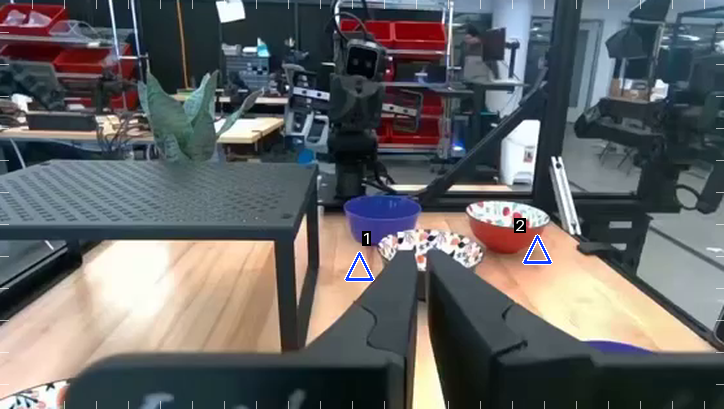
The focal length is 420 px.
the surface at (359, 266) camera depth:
1.9 ft.
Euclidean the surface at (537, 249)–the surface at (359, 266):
0.9 ft.
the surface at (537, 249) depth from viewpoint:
2.0 ft.
